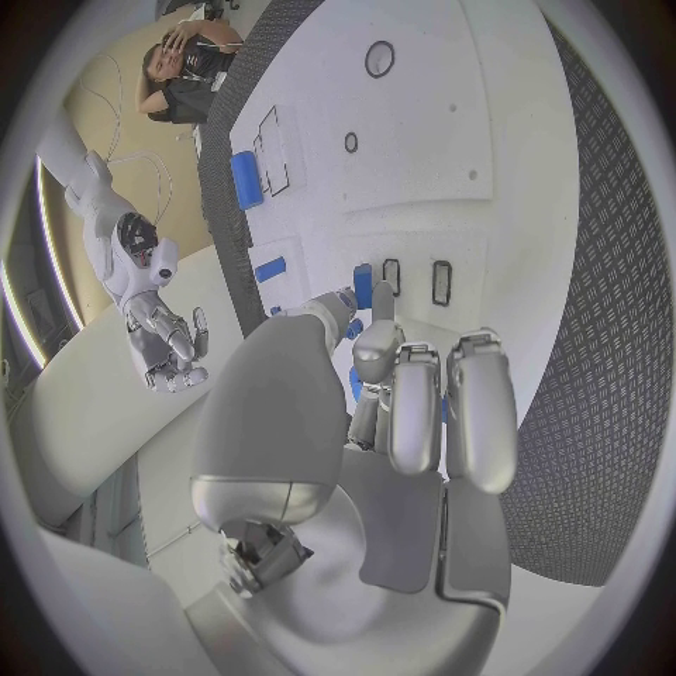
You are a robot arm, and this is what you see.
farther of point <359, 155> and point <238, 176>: point <238, 176>
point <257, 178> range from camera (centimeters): 19.5
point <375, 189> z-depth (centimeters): 11.2
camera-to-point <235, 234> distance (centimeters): 33.4
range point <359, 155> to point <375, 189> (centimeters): 2.3
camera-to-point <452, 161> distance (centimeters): 7.3
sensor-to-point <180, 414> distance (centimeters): 123.4
